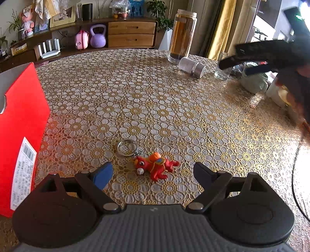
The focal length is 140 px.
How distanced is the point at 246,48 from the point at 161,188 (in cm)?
21.5

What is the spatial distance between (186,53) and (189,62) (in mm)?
69

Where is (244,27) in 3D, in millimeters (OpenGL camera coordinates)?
(1027, 1138, -1090)

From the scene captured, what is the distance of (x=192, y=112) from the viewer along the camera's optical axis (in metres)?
0.274

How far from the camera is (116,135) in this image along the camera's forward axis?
0.706ft

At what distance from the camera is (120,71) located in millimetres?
345

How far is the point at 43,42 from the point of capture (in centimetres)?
105.2

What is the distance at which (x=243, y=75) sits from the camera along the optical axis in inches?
14.86

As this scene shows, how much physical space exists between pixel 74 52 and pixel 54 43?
331 mm

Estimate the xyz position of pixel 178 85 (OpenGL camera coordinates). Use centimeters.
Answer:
(6.0, 10.3, -33.2)

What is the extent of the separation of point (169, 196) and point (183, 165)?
49 millimetres

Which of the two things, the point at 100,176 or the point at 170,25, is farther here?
the point at 170,25

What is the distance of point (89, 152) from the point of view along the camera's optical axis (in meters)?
0.190

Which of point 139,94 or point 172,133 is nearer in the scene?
point 172,133

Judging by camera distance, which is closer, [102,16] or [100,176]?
[100,176]

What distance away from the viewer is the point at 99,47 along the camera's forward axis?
1.304 metres

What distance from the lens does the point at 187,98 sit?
0.302 m
